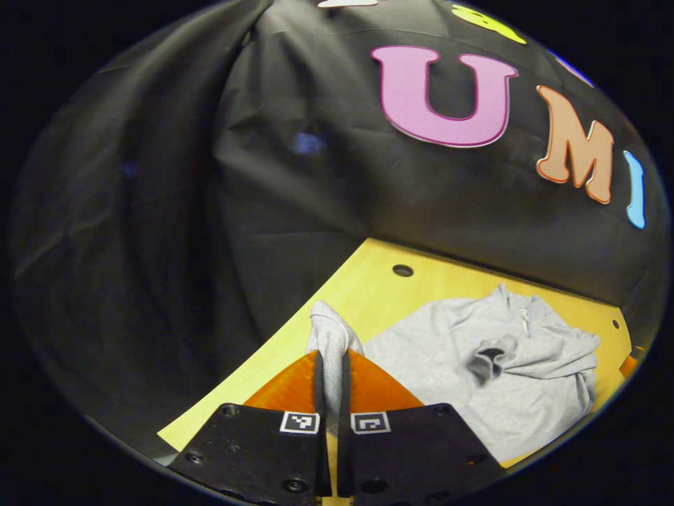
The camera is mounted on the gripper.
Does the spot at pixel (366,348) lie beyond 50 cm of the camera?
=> no
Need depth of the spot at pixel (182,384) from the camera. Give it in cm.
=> 43.1 cm
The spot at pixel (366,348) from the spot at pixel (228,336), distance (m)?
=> 0.606 m
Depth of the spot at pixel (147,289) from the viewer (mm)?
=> 345 mm
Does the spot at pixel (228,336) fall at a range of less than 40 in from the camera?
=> yes
